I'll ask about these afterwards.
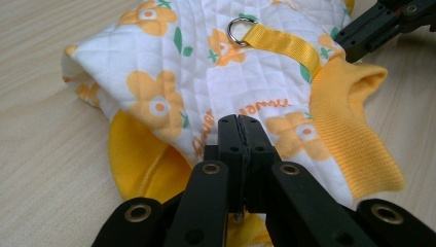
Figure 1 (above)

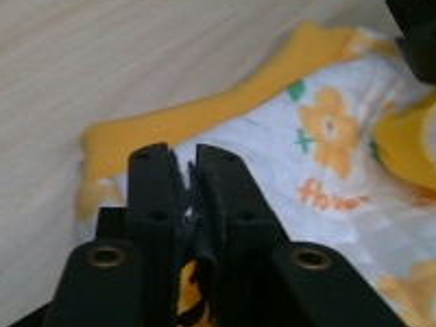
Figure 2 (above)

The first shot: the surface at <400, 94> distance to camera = 18.3 cm
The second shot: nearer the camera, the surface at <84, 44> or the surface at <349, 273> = The surface at <349, 273>
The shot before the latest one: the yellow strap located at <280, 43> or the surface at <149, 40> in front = The surface at <149, 40>
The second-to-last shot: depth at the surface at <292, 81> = 11.3 cm
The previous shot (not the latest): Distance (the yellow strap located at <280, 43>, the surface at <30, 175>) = 14.7 cm
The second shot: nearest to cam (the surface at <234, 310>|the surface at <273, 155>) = The surface at <234, 310>
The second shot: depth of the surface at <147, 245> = 7.6 cm
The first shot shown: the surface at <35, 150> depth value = 11.3 cm
